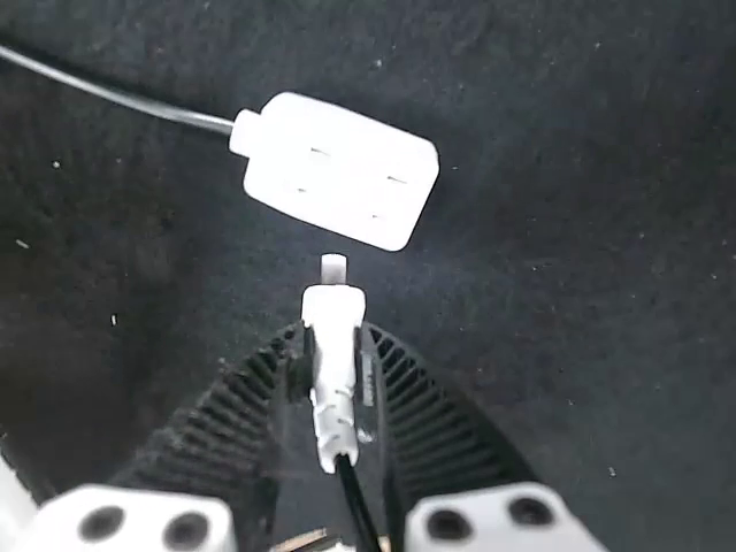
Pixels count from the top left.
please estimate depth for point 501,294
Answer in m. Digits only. 0.177
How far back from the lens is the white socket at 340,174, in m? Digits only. 0.140
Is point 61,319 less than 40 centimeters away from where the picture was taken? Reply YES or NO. YES
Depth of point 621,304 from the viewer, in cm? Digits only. 17.6
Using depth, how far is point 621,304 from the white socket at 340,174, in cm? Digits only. 10.6
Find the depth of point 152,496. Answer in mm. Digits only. 76
